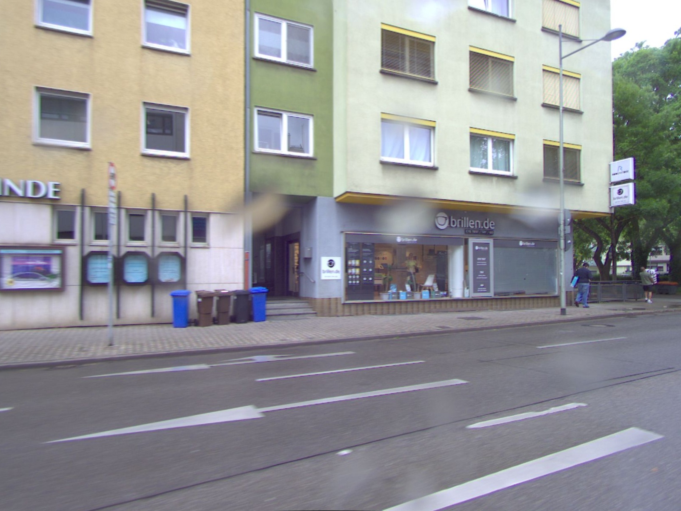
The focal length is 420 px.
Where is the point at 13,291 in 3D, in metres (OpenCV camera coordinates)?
(-8.14, 0.87, 10.20)

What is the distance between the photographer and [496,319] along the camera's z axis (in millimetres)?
12680

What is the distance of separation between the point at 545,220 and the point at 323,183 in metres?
10.1

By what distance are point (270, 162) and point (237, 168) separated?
108 cm

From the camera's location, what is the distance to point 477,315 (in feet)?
45.2

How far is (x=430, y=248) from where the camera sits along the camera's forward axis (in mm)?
23539

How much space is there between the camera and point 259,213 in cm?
1865

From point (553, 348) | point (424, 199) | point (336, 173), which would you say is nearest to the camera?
point (553, 348)

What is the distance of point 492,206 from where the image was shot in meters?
16.2

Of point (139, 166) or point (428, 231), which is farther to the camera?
point (428, 231)

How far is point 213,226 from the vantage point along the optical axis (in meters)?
12.3

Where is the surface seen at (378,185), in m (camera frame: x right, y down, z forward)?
(1.22, -2.17, 13.51)

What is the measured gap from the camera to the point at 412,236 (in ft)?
49.5

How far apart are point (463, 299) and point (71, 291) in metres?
12.9

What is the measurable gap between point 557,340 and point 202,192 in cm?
983

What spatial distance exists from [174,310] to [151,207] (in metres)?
2.83

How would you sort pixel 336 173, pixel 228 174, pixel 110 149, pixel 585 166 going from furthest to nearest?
pixel 585 166
pixel 336 173
pixel 228 174
pixel 110 149

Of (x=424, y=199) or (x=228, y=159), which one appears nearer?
(x=228, y=159)

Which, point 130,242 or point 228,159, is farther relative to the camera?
point 228,159

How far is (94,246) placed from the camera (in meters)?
11.0

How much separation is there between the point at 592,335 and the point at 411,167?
7.16 m

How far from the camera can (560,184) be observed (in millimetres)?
16994

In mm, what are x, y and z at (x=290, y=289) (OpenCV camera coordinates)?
(-1992, 1304, 16717)
